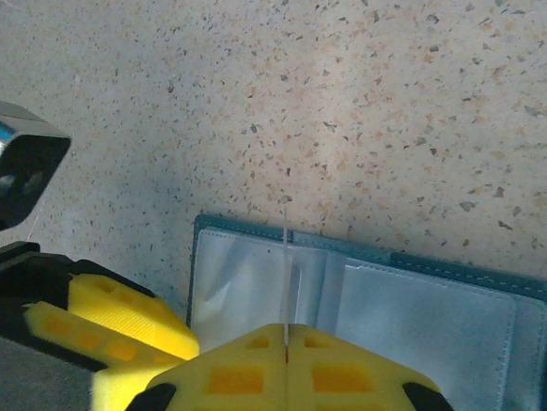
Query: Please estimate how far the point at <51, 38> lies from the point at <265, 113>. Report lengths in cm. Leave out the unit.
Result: 26.5
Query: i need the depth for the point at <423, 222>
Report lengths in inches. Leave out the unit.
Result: 4.8
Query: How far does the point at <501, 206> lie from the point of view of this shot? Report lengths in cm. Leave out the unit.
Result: 10.9
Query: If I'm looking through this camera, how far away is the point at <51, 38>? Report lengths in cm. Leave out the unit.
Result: 32.2
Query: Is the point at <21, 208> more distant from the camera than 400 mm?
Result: no
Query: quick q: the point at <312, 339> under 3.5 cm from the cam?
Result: no
